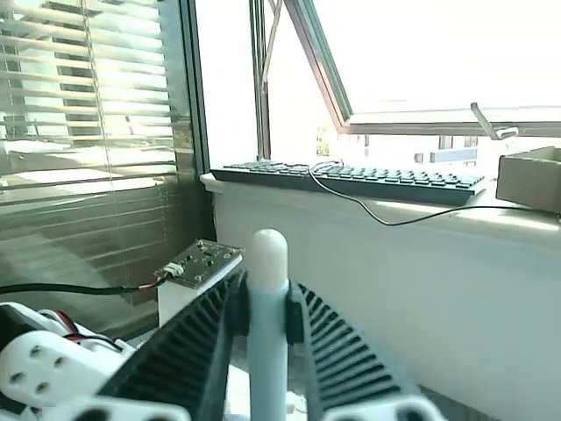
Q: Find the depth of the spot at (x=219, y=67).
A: 85.9 cm
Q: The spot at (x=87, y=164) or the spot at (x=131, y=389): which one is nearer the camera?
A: The spot at (x=131, y=389)
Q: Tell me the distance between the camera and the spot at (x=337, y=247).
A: 62.3 cm
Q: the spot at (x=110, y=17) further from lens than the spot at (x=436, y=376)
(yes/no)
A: Yes
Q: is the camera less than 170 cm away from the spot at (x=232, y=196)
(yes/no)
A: Yes
